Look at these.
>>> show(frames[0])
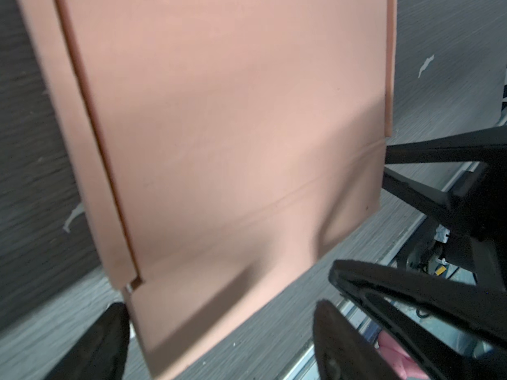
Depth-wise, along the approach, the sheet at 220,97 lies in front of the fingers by 2.5 centimetres.
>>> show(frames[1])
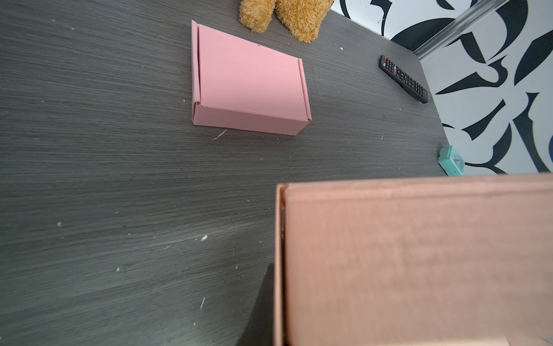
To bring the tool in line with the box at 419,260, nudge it right.
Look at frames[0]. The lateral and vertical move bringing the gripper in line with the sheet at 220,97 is 0.2 centimetres right and 6.5 centimetres up.
